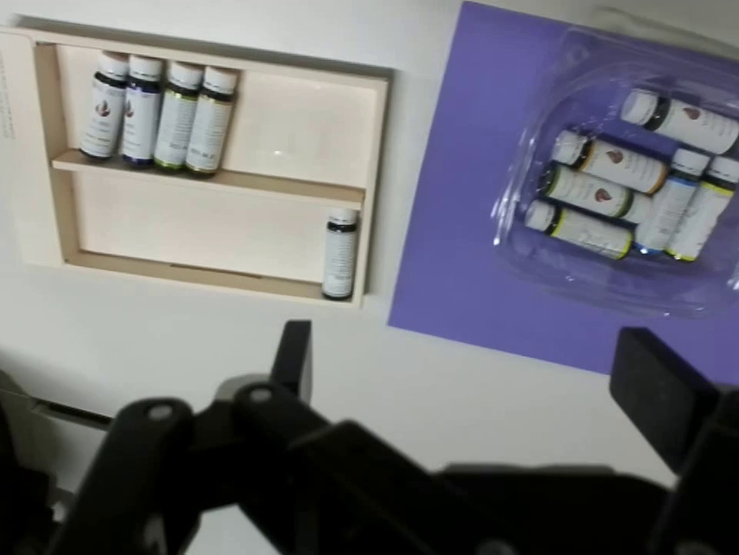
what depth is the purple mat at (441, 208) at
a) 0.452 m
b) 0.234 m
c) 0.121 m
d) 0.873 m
a
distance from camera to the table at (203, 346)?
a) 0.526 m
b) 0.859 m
a
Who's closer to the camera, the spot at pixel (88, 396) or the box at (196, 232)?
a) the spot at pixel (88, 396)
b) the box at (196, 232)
b
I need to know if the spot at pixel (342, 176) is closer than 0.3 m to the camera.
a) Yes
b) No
b
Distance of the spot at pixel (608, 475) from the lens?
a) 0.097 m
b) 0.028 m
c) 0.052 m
a
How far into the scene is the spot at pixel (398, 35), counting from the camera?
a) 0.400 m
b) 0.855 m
a
